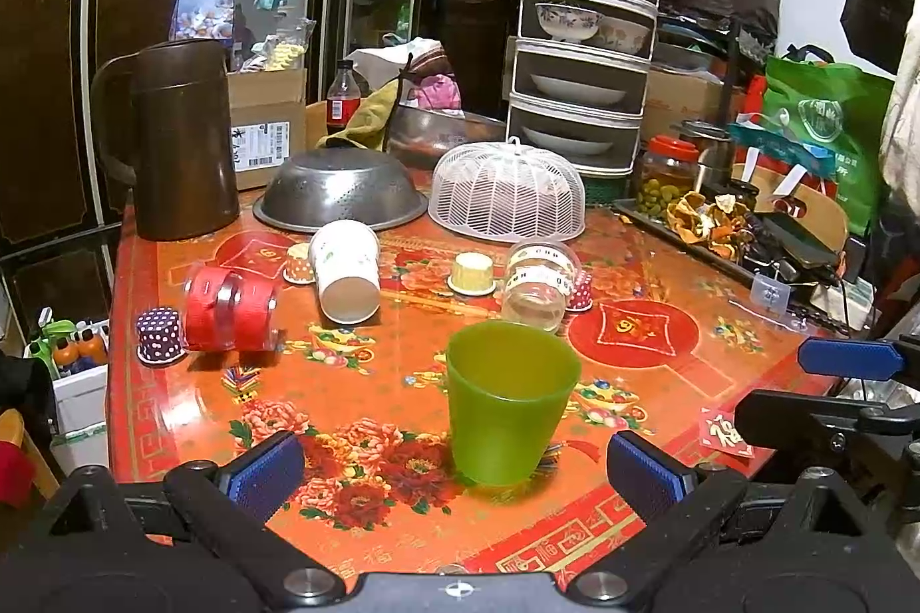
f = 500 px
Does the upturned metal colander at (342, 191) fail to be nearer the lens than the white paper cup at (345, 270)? yes
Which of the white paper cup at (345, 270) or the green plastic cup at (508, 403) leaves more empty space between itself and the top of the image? the green plastic cup
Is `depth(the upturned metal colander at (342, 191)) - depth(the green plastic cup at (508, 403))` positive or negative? positive
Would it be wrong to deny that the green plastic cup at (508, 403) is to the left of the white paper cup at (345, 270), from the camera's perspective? no
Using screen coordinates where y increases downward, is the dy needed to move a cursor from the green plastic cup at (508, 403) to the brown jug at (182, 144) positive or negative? negative
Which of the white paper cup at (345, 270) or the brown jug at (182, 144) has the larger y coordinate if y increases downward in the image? the white paper cup
